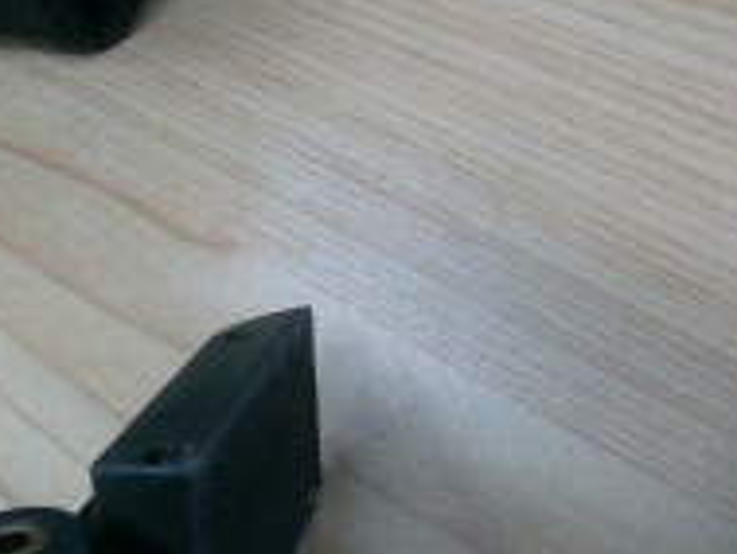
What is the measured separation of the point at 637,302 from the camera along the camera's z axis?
11.3 centimetres

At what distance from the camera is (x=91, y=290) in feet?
0.416

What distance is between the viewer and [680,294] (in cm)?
11.3

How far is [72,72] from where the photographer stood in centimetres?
15.2

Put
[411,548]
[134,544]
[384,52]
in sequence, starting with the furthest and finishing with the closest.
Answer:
[384,52] → [411,548] → [134,544]

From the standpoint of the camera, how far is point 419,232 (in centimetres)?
12.5

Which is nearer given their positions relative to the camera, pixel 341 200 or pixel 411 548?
pixel 411 548

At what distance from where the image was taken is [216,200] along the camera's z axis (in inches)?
5.24

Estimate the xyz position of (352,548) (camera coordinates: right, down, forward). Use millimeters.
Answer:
(-2, 32, 101)

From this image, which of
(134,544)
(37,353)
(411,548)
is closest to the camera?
(134,544)

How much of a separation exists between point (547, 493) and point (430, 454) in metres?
0.015

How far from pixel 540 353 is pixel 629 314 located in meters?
0.014

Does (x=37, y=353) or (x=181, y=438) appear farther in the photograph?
(x=37, y=353)

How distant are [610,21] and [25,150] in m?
0.098

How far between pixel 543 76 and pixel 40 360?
8.7 cm

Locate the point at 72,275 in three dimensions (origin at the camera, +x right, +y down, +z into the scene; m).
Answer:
(-0.042, 0.000, 0.129)

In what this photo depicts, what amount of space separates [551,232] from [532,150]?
1.6 cm

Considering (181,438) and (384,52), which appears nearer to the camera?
(181,438)

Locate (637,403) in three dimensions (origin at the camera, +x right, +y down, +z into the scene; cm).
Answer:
(3.5, 1.6, 10.5)

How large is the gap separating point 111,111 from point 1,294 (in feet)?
0.117

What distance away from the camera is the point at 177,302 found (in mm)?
124

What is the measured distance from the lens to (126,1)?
0.154 metres

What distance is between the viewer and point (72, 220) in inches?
5.29
